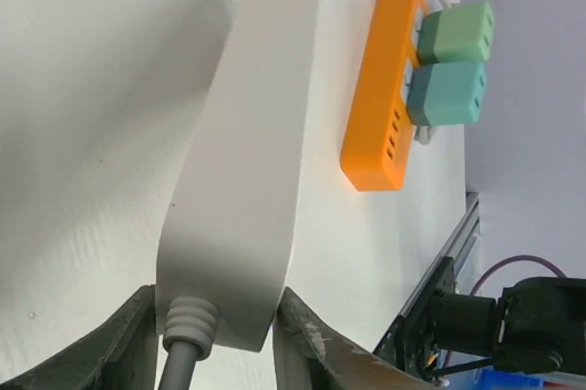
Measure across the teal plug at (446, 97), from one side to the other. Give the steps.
Actual span ≈ 4.3 cm
Edges: (446, 63), (446, 124)
Span in pixels = 124 − 63 = 61 px
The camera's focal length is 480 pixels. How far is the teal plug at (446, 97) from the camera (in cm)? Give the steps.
Distance from the camera = focal length × actual span ÷ span in pixels = 480 × 4.3 ÷ 61 = 33.8 cm
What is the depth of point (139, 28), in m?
0.187
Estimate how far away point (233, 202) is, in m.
0.119
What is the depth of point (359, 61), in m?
0.357
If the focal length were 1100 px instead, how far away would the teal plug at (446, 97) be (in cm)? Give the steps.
Distance from the camera = focal length × actual span ÷ span in pixels = 1100 × 4.3 ÷ 61 = 77.5 cm
